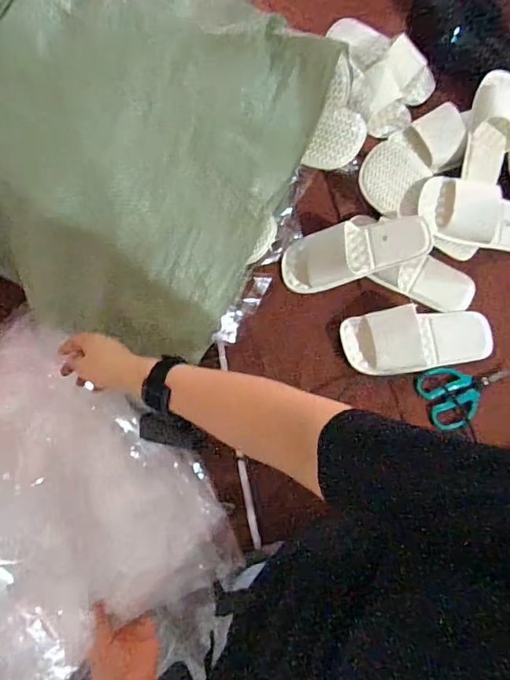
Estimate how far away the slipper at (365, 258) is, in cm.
73.1
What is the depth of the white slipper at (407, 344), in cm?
70.4
